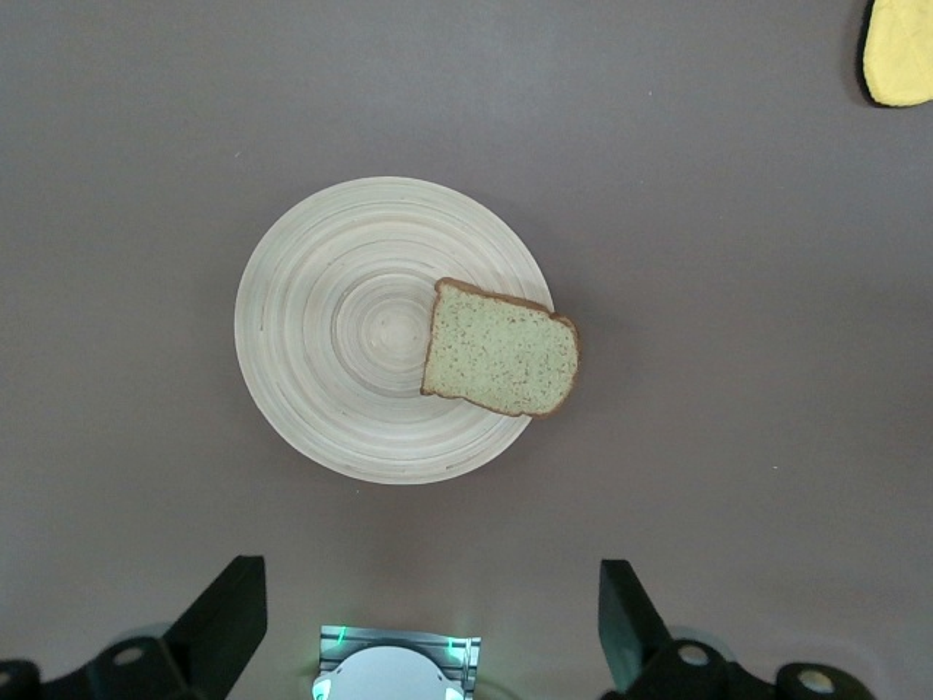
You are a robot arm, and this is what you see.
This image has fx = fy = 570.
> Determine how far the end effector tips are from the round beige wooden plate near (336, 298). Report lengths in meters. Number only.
0.413
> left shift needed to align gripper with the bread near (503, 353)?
nope
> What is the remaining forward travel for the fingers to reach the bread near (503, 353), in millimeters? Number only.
362
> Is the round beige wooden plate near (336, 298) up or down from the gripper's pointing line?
up
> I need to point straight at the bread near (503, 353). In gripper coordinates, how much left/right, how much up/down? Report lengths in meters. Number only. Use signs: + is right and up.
(0.040, 0.033)
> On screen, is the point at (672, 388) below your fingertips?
nope
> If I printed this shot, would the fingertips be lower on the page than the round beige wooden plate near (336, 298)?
yep
